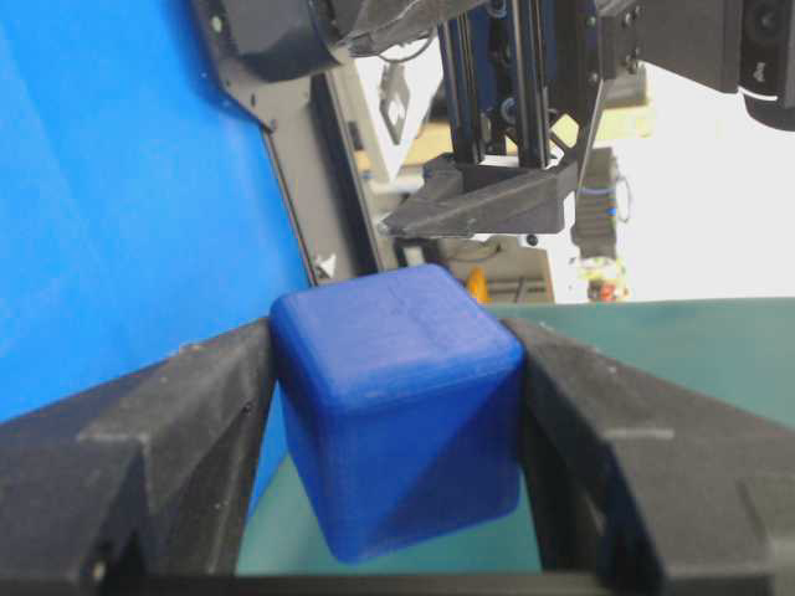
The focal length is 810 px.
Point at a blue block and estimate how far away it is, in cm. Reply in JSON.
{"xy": [401, 373], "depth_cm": 13.6}
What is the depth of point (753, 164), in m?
2.964
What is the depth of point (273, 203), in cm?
72.6
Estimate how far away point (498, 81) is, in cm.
32.8
